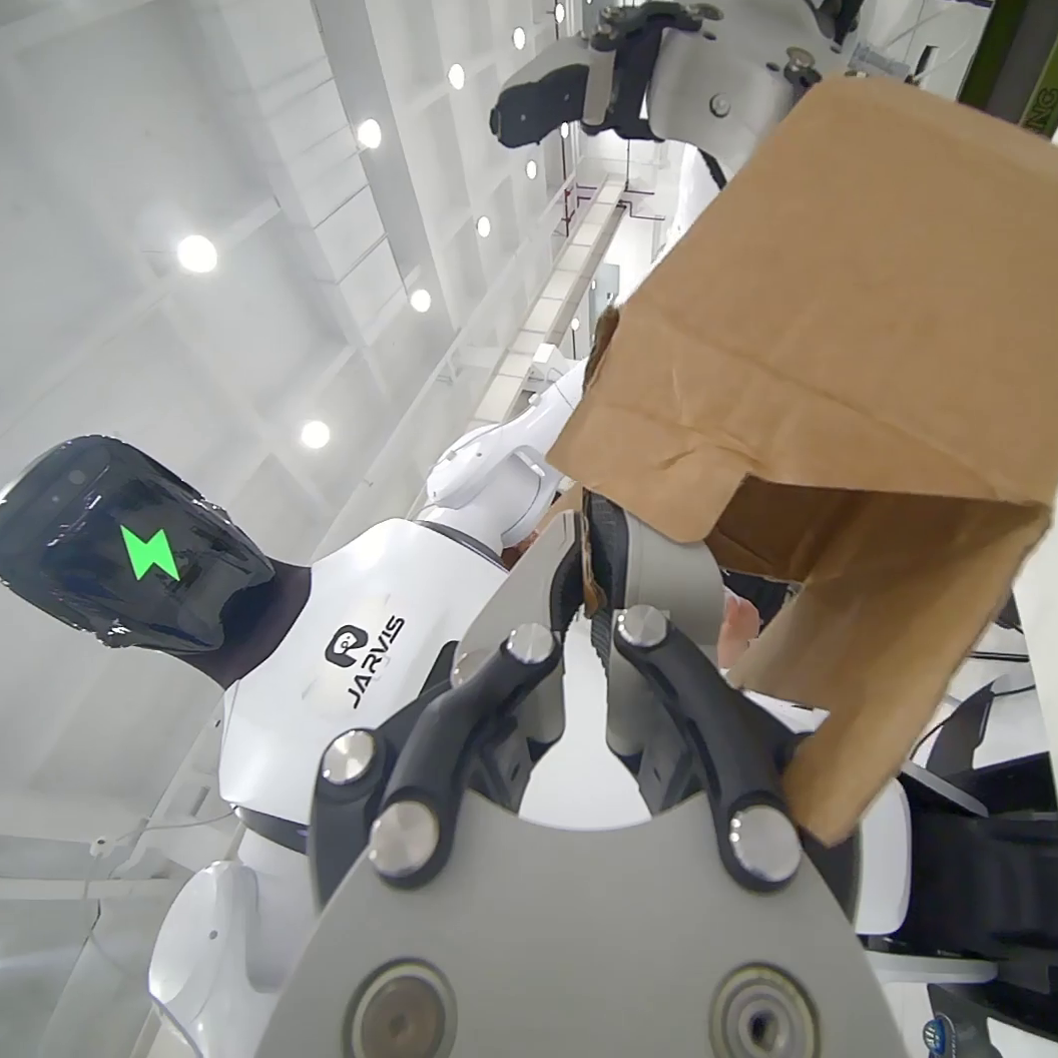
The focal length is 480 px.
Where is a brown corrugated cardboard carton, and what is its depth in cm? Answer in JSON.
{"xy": [847, 387], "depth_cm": 7.7}
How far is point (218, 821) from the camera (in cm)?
394.0
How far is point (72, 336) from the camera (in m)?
2.739
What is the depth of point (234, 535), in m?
0.485
